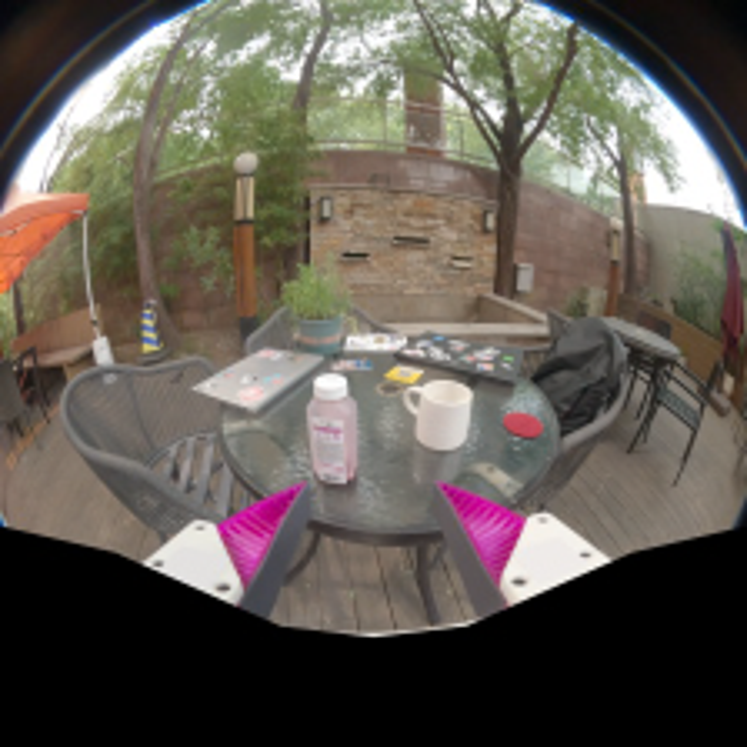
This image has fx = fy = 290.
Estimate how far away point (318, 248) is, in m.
3.35
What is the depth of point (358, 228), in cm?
332.3
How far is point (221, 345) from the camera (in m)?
3.09
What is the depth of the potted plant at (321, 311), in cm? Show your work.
Actual span ~ 26.8 cm
Opposite edges: (303, 264), (335, 348)
Span in the image = sqrt((335 - 303)**2 + (348 - 264)**2) = 90 px
Depth = focal length * actual span / span in the image = 290 * 26.8 / 90 = 86.4 cm
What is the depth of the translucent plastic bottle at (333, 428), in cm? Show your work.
Actual span ~ 6.1 cm
Opposite edges: (308, 428), (355, 428)
Span in the image = 355 - 308 = 47 px
Depth = focal length * actual span / span in the image = 290 * 6.1 / 47 = 37.6 cm
